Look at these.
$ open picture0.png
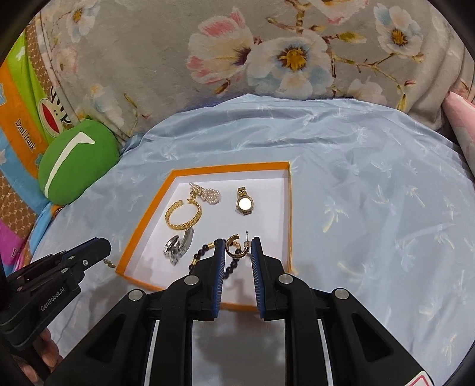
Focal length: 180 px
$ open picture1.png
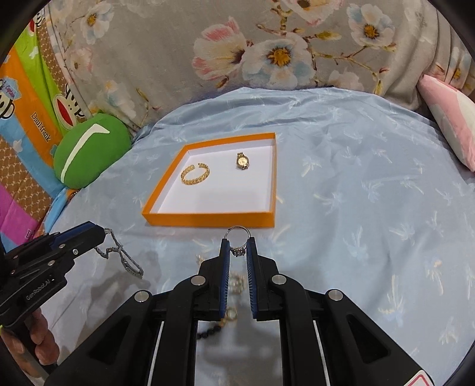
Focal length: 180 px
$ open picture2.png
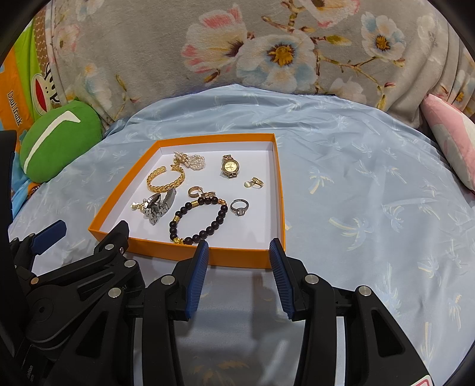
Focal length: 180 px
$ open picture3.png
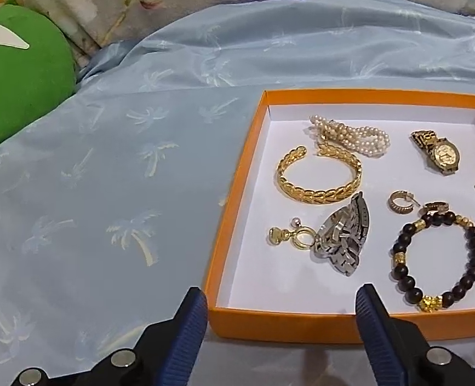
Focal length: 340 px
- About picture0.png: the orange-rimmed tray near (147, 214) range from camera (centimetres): 26
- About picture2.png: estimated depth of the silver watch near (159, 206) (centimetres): 20
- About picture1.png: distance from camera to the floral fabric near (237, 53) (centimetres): 41
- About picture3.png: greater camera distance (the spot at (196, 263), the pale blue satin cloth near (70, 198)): pale blue satin cloth near (70, 198)
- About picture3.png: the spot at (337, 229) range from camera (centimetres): 18
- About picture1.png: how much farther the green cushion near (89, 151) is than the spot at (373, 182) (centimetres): 25
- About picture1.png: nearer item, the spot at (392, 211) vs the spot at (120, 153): spot at (392, 211)
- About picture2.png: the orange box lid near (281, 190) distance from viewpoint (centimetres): 17
